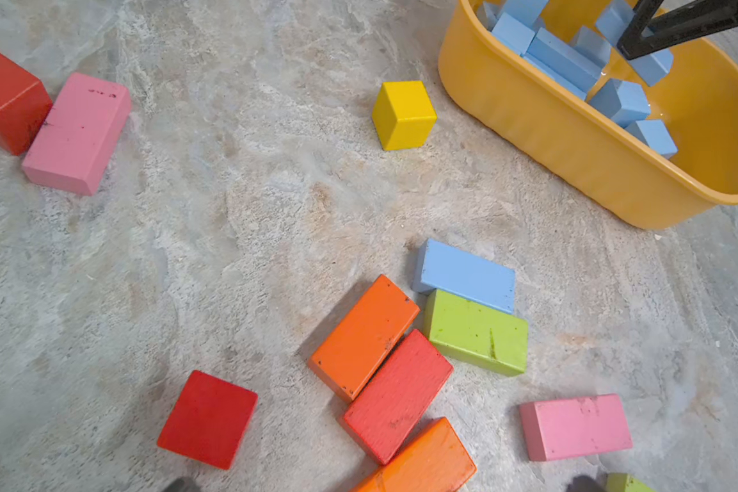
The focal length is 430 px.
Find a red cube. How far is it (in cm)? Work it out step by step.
Location: (209, 418)
Edge pixels: (174, 407), (244, 434)
Apparent size = sqrt((244 - 174)^2 + (434 - 407)^2) = 75 px
Actual size ≈ 2.8 cm
Distance = focal length * actual size / apparent size = 430 * 2.8 / 75 = 16.1 cm
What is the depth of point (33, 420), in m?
0.175
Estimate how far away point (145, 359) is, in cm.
19.5
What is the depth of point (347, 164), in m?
0.268
